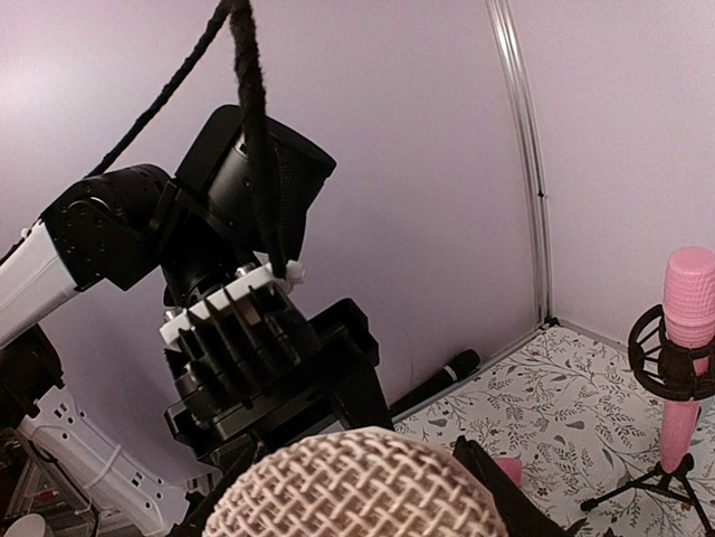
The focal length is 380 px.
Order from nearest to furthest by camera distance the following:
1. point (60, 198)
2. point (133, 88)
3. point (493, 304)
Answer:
point (60, 198)
point (133, 88)
point (493, 304)

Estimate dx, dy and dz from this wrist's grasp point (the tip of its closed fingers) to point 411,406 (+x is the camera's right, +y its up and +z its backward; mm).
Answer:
(97, -207, -577)

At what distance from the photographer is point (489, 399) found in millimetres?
600

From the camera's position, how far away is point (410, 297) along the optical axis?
0.659 metres

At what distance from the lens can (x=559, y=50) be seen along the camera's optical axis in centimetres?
53.5

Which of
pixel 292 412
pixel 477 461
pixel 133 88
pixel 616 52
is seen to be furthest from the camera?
pixel 616 52

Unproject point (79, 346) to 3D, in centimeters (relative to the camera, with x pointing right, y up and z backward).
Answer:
(-41.5, -11.8, -45.3)

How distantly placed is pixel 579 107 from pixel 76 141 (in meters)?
0.788

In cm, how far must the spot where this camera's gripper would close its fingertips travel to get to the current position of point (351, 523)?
3.4

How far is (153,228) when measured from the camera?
181 millimetres

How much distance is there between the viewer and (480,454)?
0.268 ft

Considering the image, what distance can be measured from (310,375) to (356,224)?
447mm

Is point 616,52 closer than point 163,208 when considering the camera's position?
No

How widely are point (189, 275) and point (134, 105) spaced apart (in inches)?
14.55

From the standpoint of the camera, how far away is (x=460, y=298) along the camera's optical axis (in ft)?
2.324

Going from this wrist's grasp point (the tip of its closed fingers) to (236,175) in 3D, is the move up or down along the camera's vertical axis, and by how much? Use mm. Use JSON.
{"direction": "up", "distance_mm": 96}

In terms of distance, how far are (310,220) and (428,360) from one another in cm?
35.8

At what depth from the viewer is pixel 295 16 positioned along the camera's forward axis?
47.0 centimetres

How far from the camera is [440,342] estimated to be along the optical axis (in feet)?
2.342

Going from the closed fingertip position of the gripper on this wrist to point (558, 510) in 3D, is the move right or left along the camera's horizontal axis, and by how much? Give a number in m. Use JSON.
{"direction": "right", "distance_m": 0.249}

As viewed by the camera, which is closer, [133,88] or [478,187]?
[133,88]

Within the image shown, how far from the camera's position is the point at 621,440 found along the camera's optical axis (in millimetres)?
422

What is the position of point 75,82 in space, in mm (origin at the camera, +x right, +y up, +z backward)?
(-378, 245, -368)

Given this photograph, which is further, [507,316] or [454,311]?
[507,316]

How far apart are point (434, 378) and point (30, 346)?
2.139ft

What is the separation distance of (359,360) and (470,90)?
0.617 meters

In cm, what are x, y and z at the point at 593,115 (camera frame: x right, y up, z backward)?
(40.4, 25.9, -53.4)
